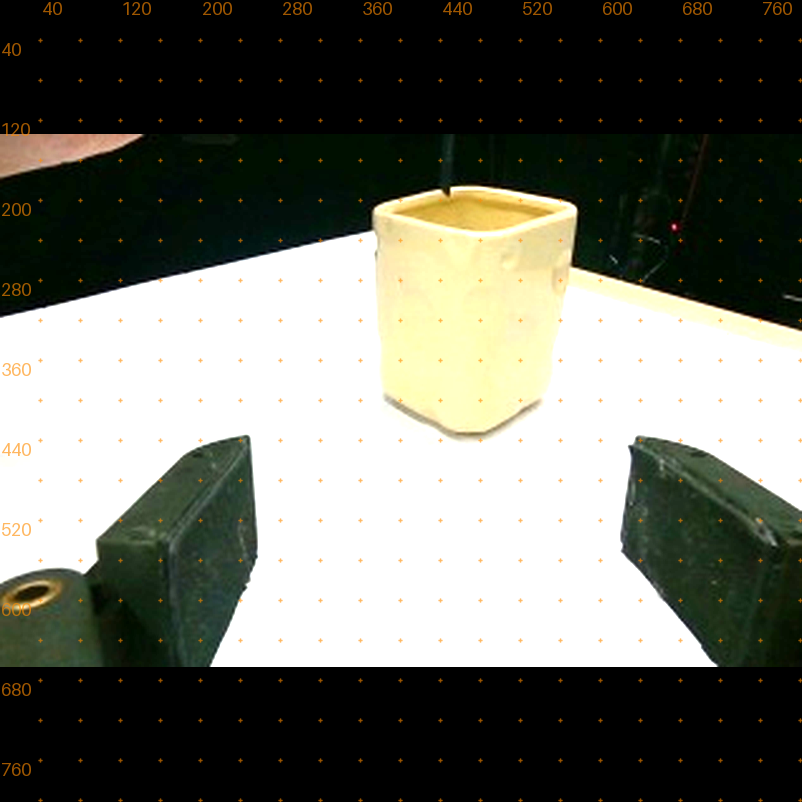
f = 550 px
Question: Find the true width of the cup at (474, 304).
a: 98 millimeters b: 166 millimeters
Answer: a

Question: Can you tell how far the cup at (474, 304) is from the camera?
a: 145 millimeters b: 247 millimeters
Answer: b

